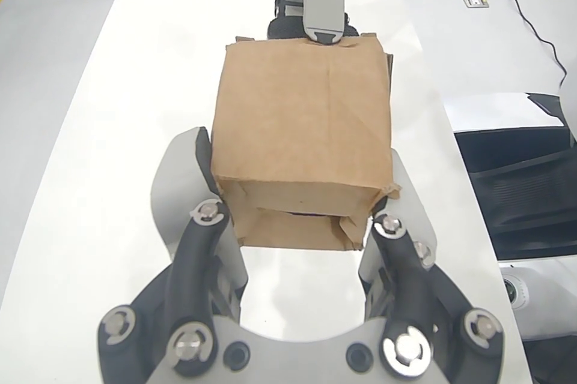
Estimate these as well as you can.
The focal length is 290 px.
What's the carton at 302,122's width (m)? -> about 0.067 metres
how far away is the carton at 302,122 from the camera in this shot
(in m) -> about 0.110 metres
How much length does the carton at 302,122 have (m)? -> about 0.099 metres
